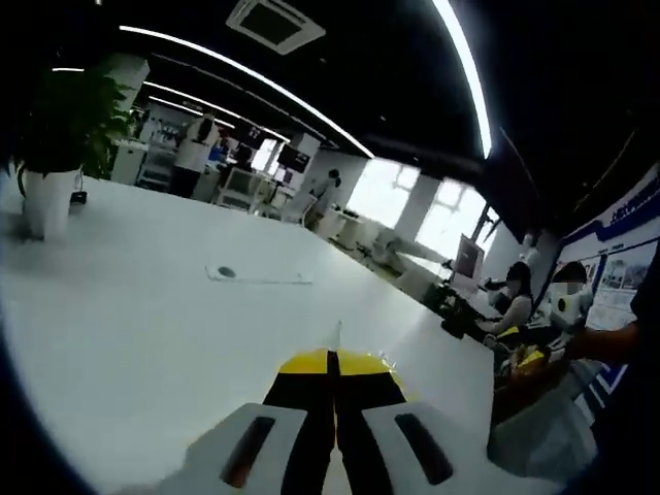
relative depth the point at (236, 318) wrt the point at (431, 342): -0.20 m.
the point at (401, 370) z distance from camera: 0.35 m.
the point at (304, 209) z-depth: 3.16 m.
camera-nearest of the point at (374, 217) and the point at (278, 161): The point at (278, 161).
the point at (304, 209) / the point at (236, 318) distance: 2.94 m.
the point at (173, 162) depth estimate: 1.88 m.
